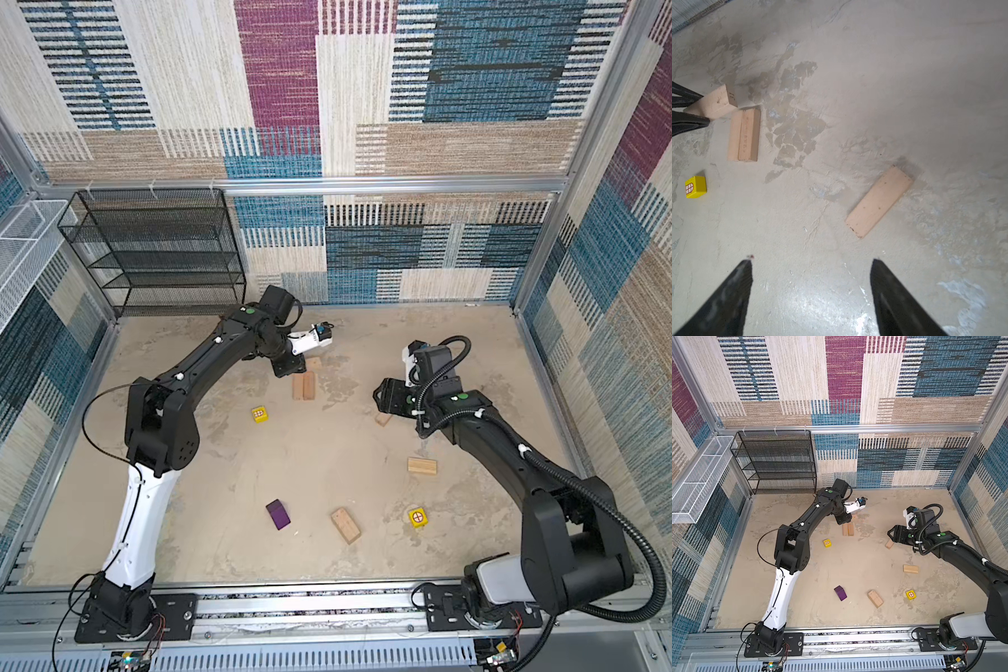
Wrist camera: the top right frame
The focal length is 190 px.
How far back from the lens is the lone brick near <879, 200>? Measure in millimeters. 196 mm, roughly.
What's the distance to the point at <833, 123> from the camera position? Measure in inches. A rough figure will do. Maybe 9 in.
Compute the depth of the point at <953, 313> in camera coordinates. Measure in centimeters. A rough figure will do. Looks like 18 cm.
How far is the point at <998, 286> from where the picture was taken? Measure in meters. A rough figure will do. Roughly 0.17 m from the viewpoint.
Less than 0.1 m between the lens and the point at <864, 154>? no
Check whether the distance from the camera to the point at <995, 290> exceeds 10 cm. yes
